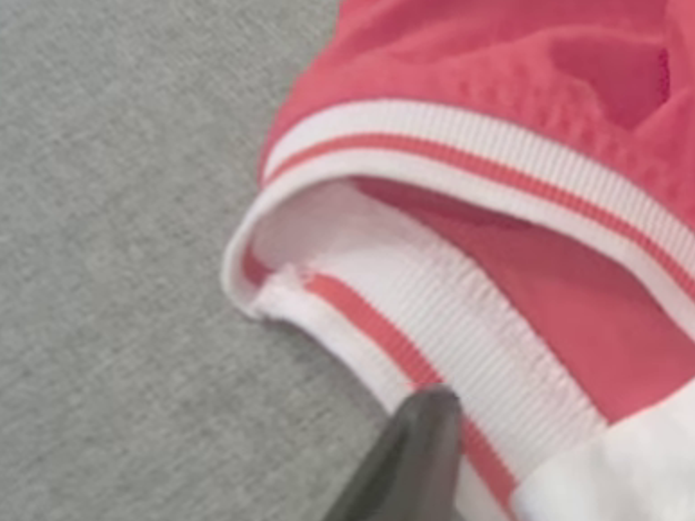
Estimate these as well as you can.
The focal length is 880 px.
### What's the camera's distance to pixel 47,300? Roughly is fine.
Its depth is about 15 centimetres.

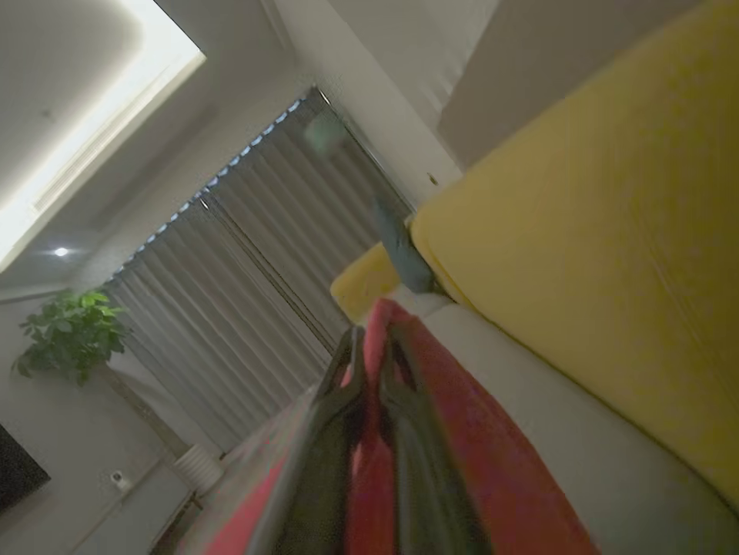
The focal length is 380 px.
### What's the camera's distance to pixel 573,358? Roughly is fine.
Its depth is about 54 centimetres.

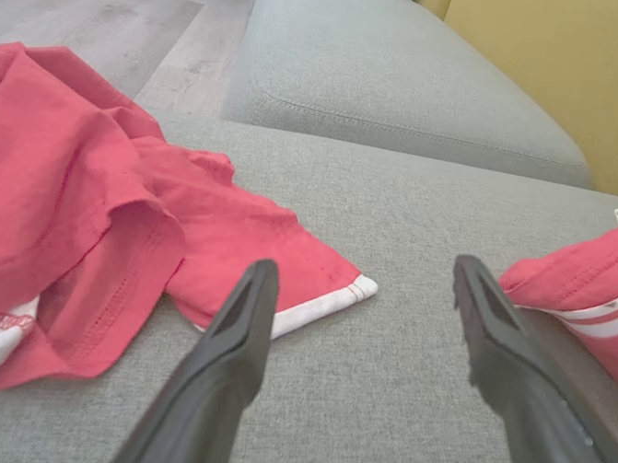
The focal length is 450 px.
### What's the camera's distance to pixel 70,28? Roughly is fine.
Its depth is about 154 centimetres.

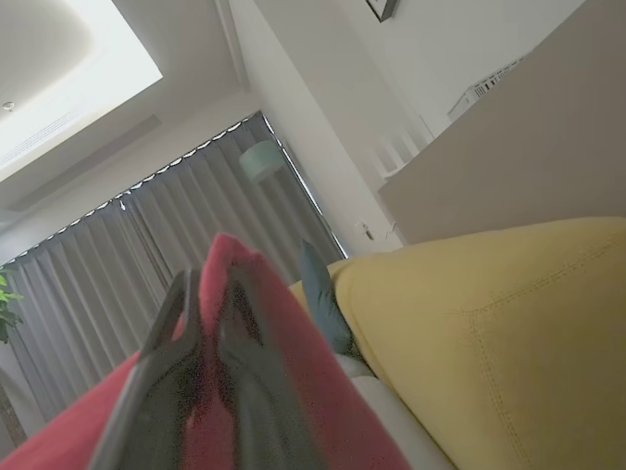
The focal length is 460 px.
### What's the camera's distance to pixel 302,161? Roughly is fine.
Its depth is about 333 centimetres.

